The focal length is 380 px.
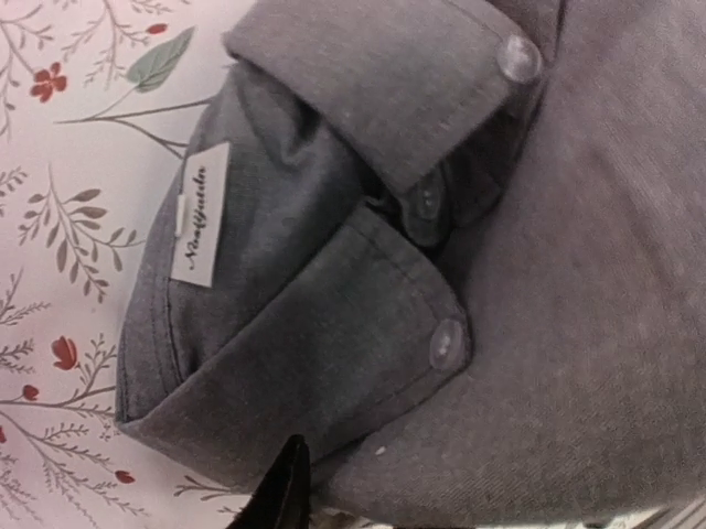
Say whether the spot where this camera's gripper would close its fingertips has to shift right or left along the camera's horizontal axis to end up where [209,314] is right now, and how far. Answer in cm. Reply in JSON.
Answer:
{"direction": "left", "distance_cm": 3.4}

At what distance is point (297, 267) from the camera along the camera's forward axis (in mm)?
83

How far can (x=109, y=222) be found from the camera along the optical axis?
109 millimetres

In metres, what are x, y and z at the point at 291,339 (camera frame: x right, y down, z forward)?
(-0.013, 0.019, 0.085)

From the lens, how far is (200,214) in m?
0.084

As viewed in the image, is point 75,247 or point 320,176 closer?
point 320,176

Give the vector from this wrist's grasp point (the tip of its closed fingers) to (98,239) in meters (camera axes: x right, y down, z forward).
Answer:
(-0.085, -0.058, 0.014)

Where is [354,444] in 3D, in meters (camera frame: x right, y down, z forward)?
(0.001, 0.047, 0.087)

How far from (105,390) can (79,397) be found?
1.2 centimetres

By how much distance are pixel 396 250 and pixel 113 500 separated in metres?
0.137

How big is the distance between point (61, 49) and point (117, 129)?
0.053 metres

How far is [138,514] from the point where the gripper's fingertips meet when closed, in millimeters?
91

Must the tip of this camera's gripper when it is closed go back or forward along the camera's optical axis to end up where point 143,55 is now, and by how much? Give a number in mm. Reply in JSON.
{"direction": "forward", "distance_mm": 19}

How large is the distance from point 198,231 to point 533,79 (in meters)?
0.088

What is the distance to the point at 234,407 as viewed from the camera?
8.6 centimetres

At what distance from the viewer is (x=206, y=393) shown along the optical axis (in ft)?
0.274

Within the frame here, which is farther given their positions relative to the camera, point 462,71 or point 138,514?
point 138,514

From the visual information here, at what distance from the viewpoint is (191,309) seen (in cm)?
8.6

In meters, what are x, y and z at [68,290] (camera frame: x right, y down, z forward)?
(-0.096, 0.011, 0.104)

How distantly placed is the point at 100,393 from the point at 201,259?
0.071 m

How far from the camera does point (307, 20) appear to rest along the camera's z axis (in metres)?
0.078

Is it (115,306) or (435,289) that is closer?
(435,289)

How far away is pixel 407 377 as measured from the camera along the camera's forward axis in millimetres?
84

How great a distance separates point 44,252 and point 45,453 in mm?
77

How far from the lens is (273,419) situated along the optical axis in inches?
3.46
